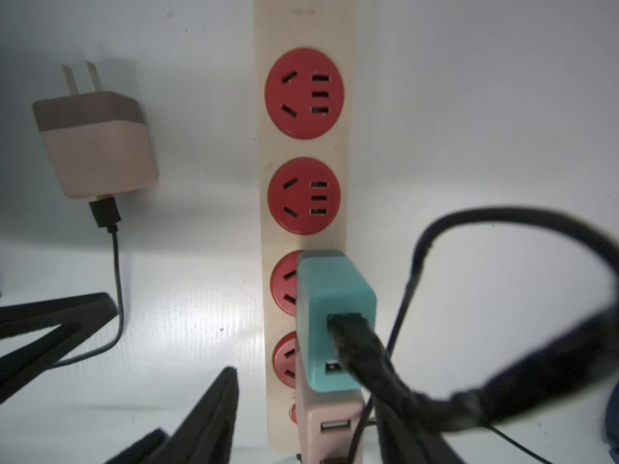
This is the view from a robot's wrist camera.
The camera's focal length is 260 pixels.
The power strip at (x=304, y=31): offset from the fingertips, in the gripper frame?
0.1 centimetres left, 11.0 centimetres up, 8.1 centimetres forward
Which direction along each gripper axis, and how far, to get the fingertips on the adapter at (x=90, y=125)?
10.5 centimetres left, 7.3 centimetres up, 7.2 centimetres forward
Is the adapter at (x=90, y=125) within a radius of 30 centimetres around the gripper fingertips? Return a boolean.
True
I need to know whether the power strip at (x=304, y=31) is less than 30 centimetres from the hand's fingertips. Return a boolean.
True
